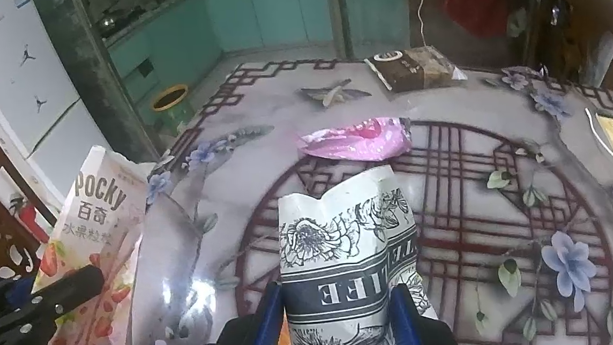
Input: Is it false that the brown snack bag at [415, 68] sits right of the photo's centre?
A. yes
B. no
Output: B. no
Input: With the camera held level facing north, which way from centre lies the brown snack bag at [415, 68], east or west?
A. west
B. east
Output: B. east
Input: If the camera focused exactly on the pink wrapper, would the crumpled paper cup be blurred because it lies in front of the focus or behind the focus?
A. behind the focus
B. in front of the focus
Output: B. in front of the focus
